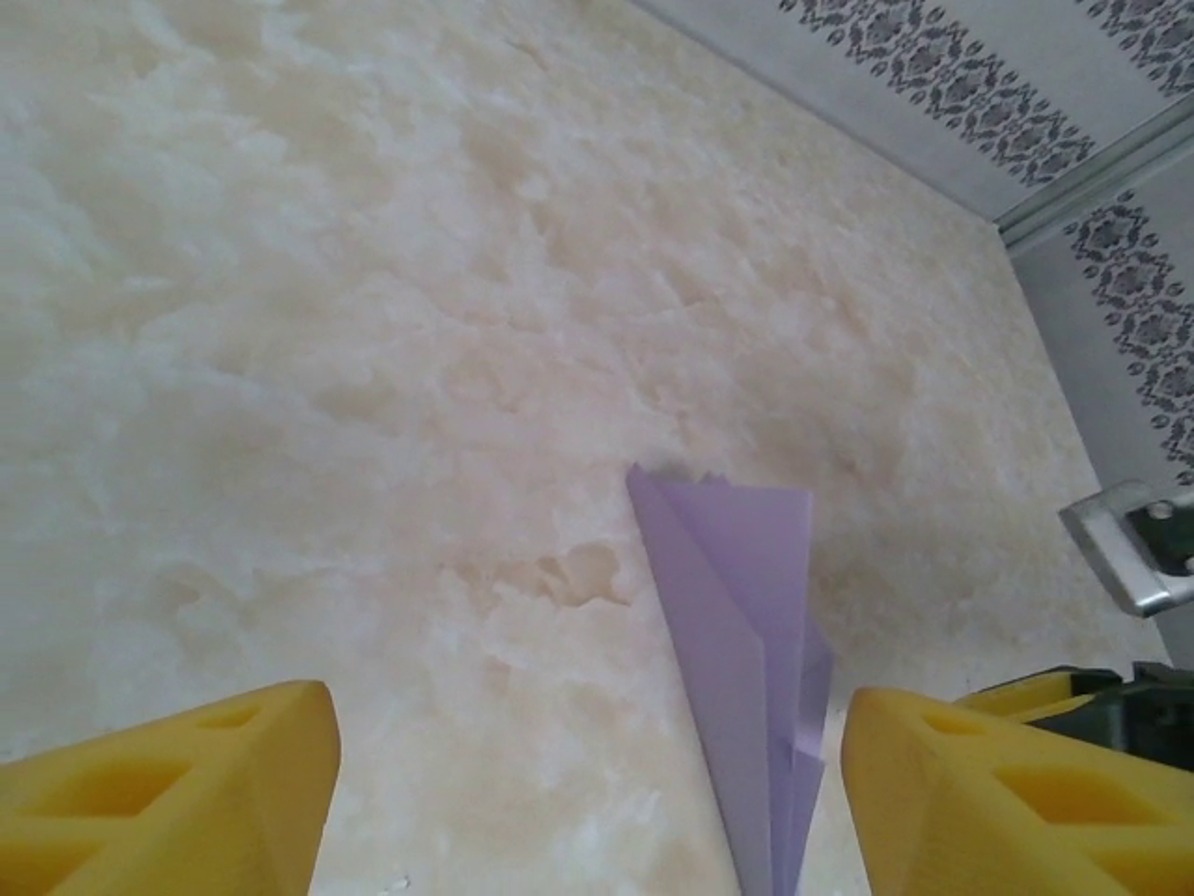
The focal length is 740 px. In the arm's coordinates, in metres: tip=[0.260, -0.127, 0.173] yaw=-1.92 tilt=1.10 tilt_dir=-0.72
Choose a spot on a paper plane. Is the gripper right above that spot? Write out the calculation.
Paper plane: at (747, 637)
Going straight down, the gripper lands at: (263, 803)
Error right in the image ≈ 0.153 m
Error up in the image ≈ 0.063 m
Image right, in the arm's axes = (cos(yaw), sin(yaw)) = (cos(-1.92), sin(-1.92)) = (-0.342, -0.940)
Image up, in the arm's axes = (-sin(yaw), cos(yaw)) = (0.940, -0.342)
Move = error right × image right + error up × image up = 0.153 × (-0.342, -0.940) + 0.063 × (0.940, -0.342) = (0.007, -0.165) m
New position = tip + move = (0.260, -0.127) + (0.007, -0.165) = (0.267, -0.292) m
Distance to move = √(0.007² + (-0.165)²) = 0.165 m
Lined up (within 0.02 m)? 0.165 ≥ 0.02, so no
